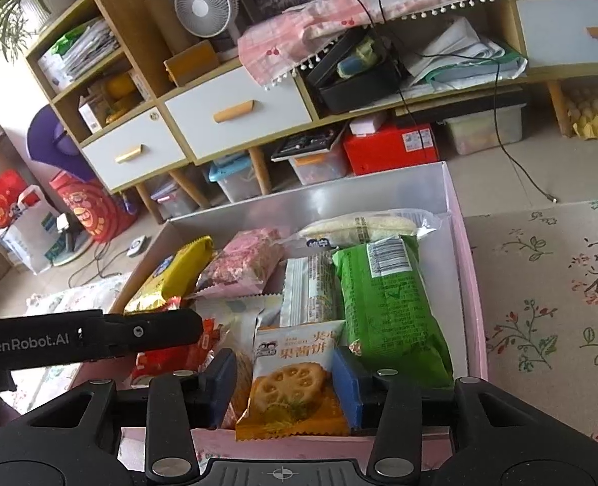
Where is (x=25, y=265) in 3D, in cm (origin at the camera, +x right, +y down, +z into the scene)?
(-138.2, 9.2, 155.9)

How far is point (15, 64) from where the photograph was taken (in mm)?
1034

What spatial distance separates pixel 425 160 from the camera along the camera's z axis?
91.4 centimetres

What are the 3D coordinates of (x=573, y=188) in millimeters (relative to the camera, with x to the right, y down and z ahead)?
(598, -128, 665)

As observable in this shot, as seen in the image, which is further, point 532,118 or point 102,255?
point 102,255

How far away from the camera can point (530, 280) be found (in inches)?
7.97

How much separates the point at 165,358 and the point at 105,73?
4.087 ft

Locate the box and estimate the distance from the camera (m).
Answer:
(469, 270), 0.177 m

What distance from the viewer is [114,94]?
43.34 inches

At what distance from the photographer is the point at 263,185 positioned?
111.5 centimetres

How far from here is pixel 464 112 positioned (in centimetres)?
80.5

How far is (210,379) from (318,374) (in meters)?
0.077

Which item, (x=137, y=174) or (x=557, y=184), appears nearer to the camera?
(x=557, y=184)

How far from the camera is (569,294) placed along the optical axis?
0.600 feet

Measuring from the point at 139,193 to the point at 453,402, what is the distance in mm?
1398

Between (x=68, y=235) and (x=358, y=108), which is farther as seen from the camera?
(x=68, y=235)

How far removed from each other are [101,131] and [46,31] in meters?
0.391

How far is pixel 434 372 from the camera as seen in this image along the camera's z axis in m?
0.156

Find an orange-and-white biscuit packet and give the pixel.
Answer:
(291, 382)
